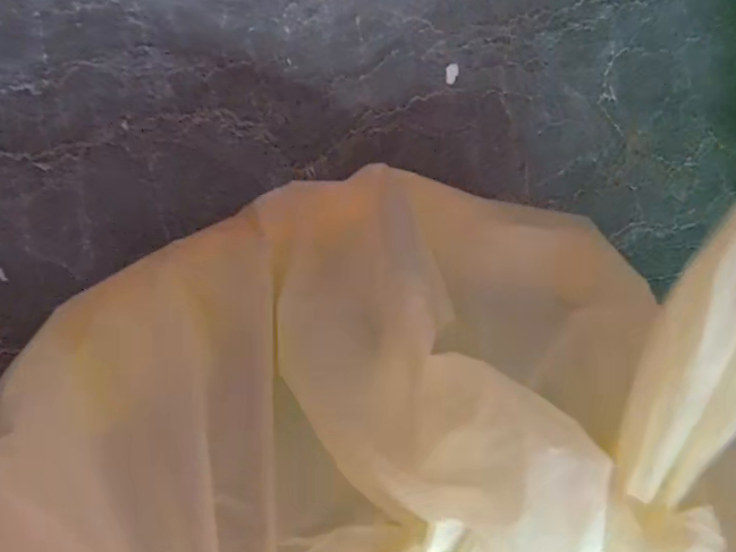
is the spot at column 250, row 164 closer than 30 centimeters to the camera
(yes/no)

Yes

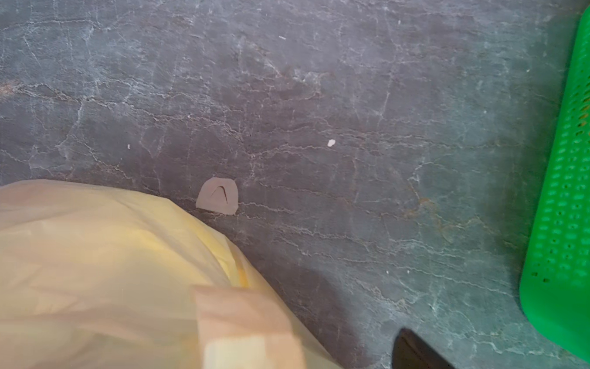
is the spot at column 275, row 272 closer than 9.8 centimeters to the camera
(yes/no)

No

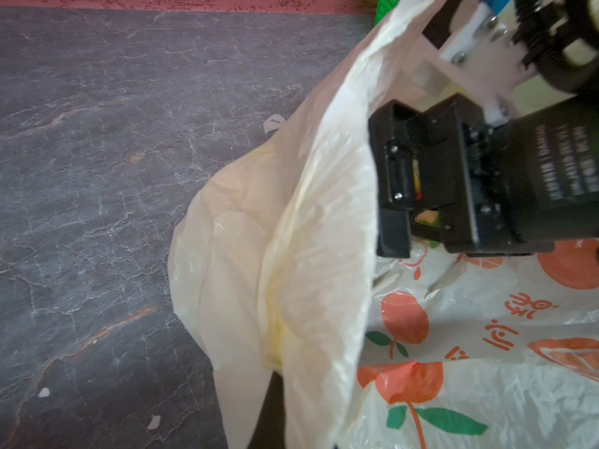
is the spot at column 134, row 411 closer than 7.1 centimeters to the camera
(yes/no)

No

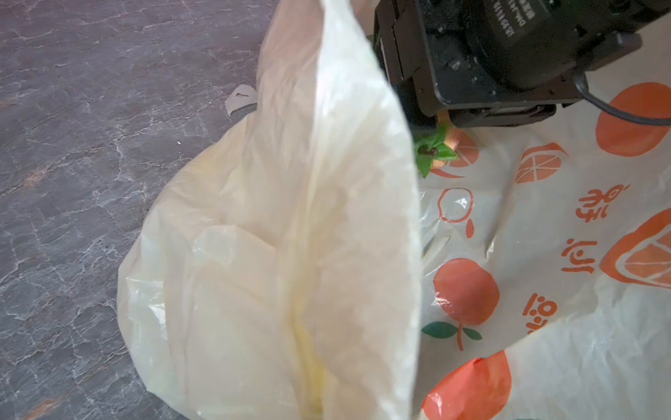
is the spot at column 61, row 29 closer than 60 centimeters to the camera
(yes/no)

Yes

